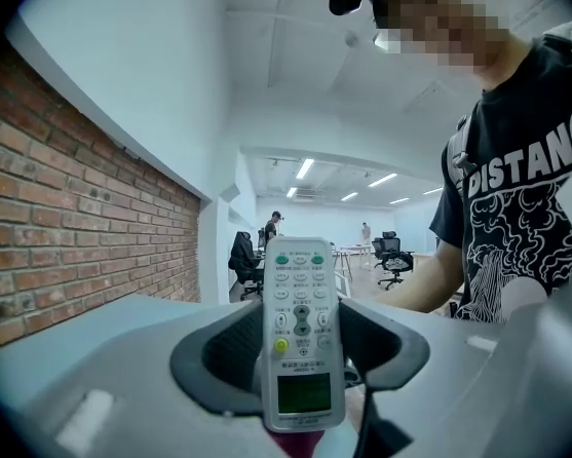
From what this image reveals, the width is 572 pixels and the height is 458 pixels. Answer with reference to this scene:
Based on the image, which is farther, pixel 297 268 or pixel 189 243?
pixel 189 243

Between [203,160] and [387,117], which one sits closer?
[203,160]

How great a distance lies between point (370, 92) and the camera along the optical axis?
182.5 centimetres

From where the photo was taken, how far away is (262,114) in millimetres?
1705

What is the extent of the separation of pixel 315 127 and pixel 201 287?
227.3 cm

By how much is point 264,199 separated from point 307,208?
50.61 inches

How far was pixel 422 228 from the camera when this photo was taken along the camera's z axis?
3448 millimetres

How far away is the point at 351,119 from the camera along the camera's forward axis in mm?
1818

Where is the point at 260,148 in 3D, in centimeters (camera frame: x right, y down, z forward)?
(-31.7, -95.6, 170.5)

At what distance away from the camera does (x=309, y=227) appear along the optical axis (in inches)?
164.95

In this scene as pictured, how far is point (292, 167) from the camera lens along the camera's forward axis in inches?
136.07

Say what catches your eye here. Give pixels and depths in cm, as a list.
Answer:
- white remote control [300, 319]: 8.3 cm

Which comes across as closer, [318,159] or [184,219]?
[184,219]

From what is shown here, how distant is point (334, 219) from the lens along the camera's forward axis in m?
4.201

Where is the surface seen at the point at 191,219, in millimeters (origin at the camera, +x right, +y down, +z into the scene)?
(-858, -84, 1300)

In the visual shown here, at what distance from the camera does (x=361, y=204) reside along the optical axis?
13.830 ft

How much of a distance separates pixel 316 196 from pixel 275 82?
297.9 centimetres

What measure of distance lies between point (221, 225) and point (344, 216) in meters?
3.525
